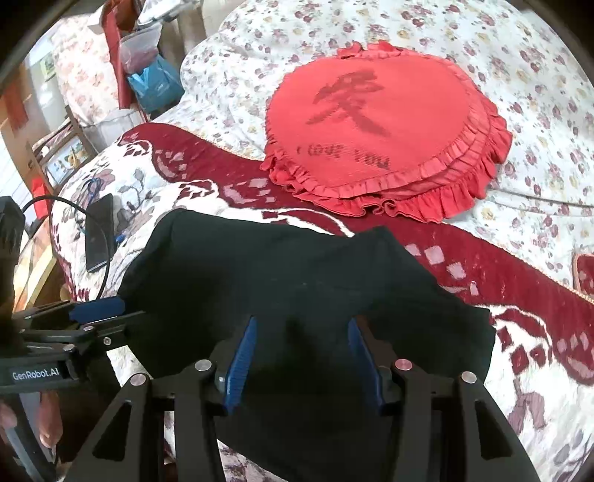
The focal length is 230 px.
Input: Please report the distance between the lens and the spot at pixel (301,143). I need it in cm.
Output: Approx. 29.7 cm.
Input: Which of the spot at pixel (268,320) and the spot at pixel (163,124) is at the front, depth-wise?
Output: The spot at pixel (268,320).
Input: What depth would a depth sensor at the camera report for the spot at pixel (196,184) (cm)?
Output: Approx. 39.3 cm.
